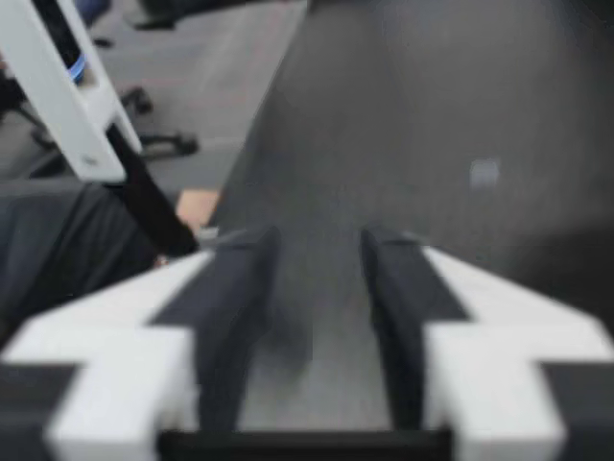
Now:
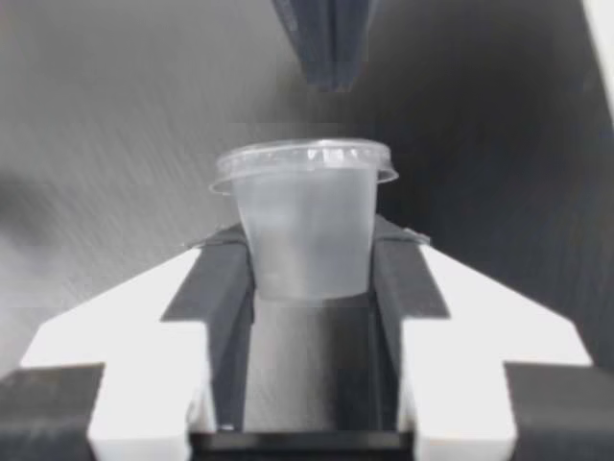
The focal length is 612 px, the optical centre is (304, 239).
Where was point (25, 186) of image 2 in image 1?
[307, 292]
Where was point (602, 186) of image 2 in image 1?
out of view
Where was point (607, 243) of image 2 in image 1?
out of view
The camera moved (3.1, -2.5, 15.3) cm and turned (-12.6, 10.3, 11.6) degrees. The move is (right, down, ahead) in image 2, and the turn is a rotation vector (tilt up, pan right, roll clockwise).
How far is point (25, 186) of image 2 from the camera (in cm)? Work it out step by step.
In image 1: (307, 292)
Lens distortion: small
With the camera's turn undone = (307, 292) rotated by (12.6, -10.3, -11.6) degrees = (193, 167)
Disparity in x = 193 - 25 = 168 px
Pixels from centre = 193 - 304 = -111 px
Depth = (focal length * move right - pixels from centre * move ahead) / disparity = (612 * 3.1 - (-111) * 15.3) / 168 = (1897.2 - (-1698.3)) / 168 = 3595.5 / 168 = 21.4 cm
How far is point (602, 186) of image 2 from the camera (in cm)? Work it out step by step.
In image 1: out of view, so can't triangulate
Estimated depth: about 16.4 cm
